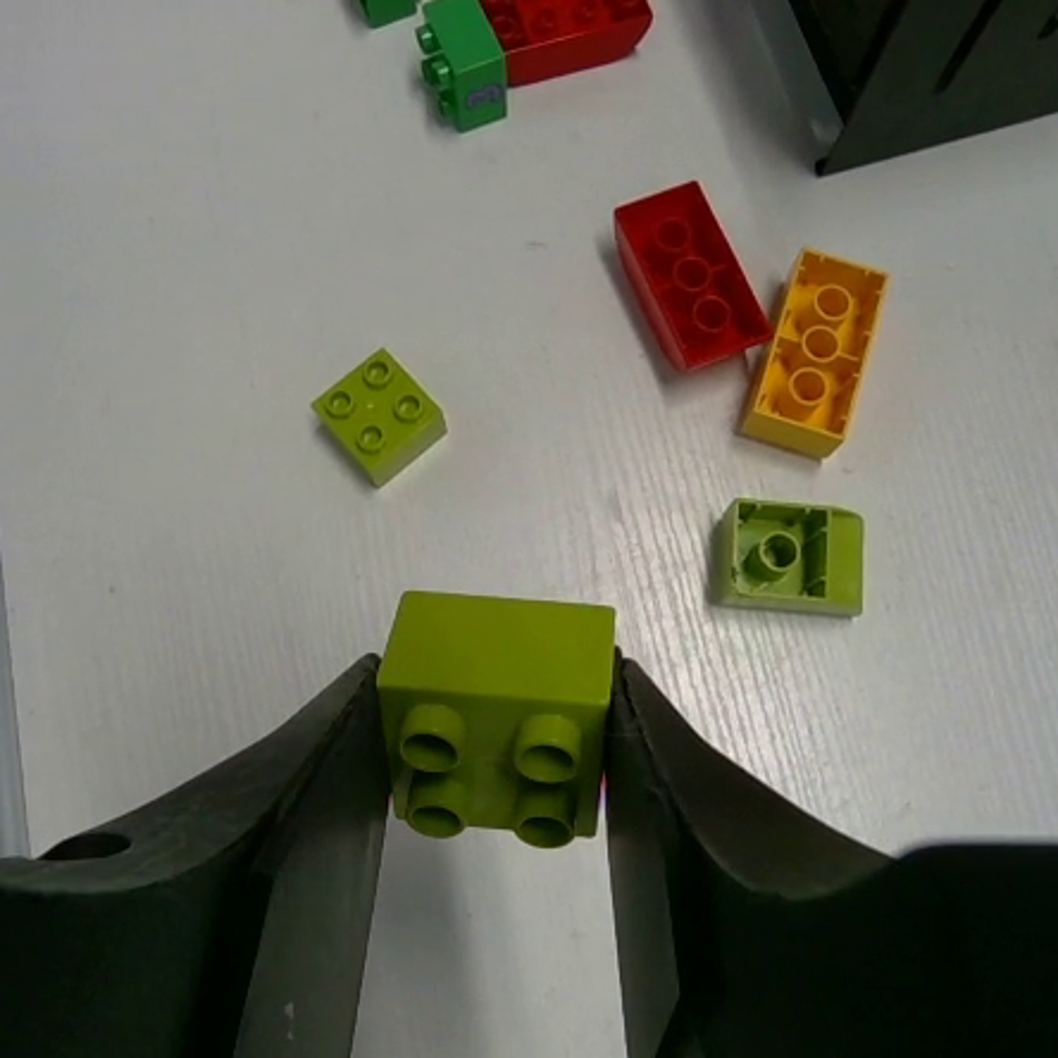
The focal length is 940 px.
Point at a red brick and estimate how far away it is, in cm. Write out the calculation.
Pixel: (687, 275)
Opposite edges: (638, 300), (735, 254)
Size in the image = √((735 - 638)² + (300 - 254)²) = 107 px
Physical size ≈ 3.7 cm
Depth = focal length × physical size / size in the image = 940 × 3.7 / 107 = 32.5 cm
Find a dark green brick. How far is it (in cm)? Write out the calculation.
Pixel: (463, 58)
Opposite edges: (422, 74), (501, 48)
Size in the image = √((501 - 422)² + (74 - 48)²) = 83 px
Physical size ≈ 3.1 cm
Depth = focal length × physical size / size in the image = 940 × 3.1 / 83 = 35.1 cm
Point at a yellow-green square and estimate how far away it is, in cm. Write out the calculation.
Pixel: (377, 418)
Opposite edges: (346, 376), (416, 458)
Size in the image = √((416 - 346)² + (458 - 376)²) = 108 px
Physical size ≈ 3.5 cm
Depth = focal length × physical size / size in the image = 940 × 3.5 / 108 = 30.5 cm
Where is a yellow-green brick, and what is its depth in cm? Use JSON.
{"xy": [496, 692], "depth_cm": 12.5}
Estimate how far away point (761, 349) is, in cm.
33.1
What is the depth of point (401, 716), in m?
0.130
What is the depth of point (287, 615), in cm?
31.2
